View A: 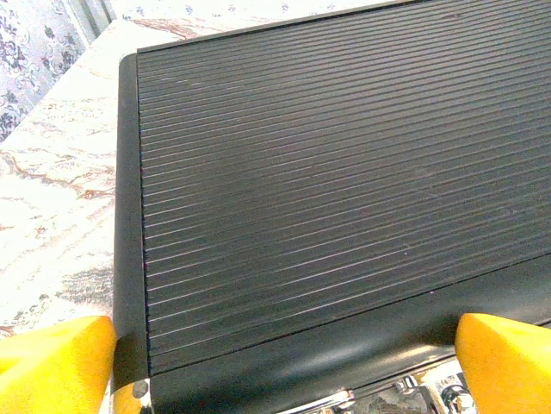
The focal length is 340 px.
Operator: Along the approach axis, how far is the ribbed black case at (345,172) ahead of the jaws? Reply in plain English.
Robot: The along-axis distance from the fingertips to the ribbed black case at (345,172) works out to 5.4 centimetres.
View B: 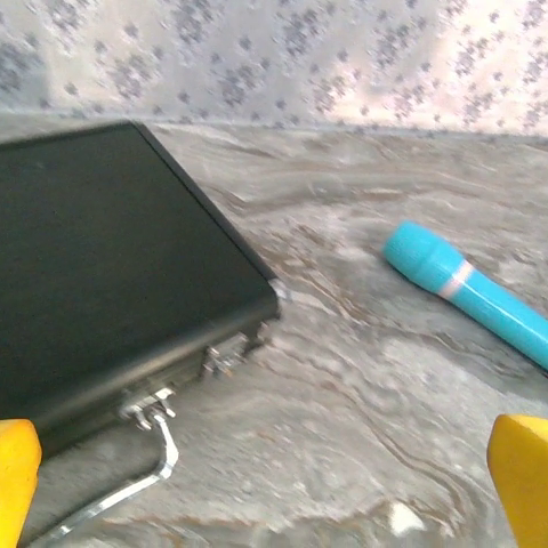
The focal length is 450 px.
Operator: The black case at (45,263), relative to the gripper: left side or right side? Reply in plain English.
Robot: The black case at (45,263) lies to the gripper's left.
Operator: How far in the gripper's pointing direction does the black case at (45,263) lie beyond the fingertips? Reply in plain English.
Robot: The axial distance from the jaws to the black case at (45,263) is 15.7 centimetres.
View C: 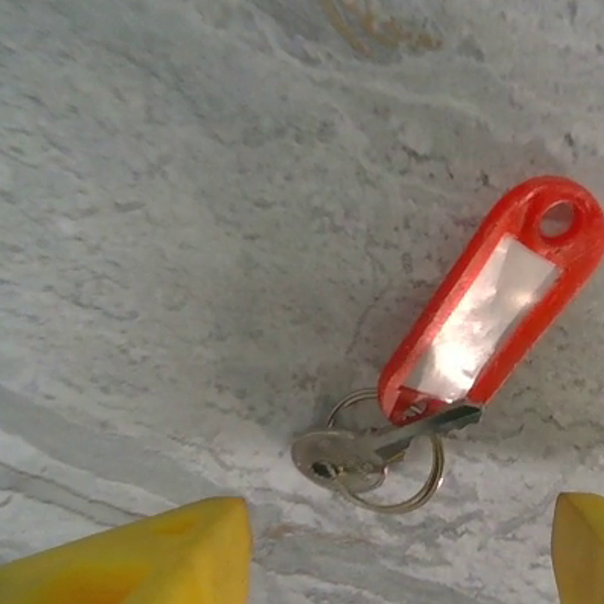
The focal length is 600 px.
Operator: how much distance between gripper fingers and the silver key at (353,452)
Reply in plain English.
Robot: Distance from the claw tips to the silver key at (353,452) is estimated at 2.1 centimetres.
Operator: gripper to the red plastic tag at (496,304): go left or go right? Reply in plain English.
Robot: From the hand's current position, the red plastic tag at (496,304) is to the right.
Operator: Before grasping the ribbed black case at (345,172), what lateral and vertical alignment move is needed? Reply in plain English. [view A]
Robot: To point right at the ribbed black case at (345,172), I need to shift 2.3 centimetres to the right and 2.8 centimetres up.
